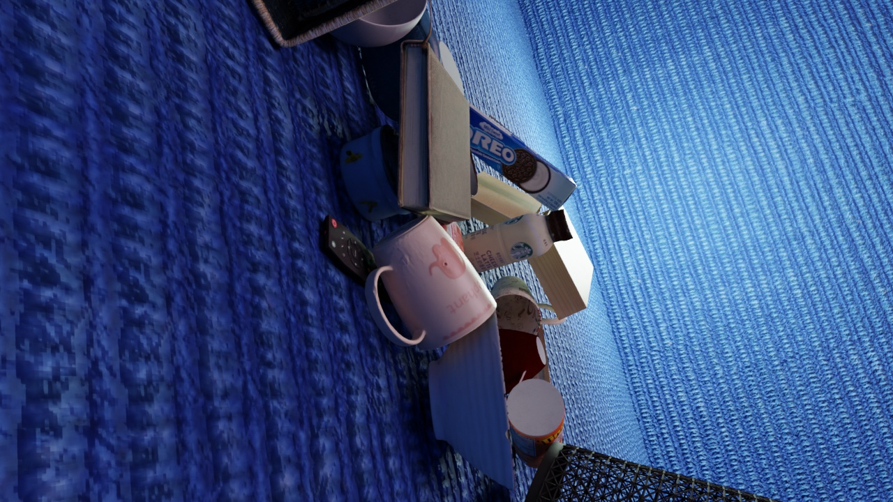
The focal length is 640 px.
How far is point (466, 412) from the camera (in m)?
0.58
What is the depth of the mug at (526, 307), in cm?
93.0
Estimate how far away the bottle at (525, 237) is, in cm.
81.5
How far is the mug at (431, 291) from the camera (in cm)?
57.5
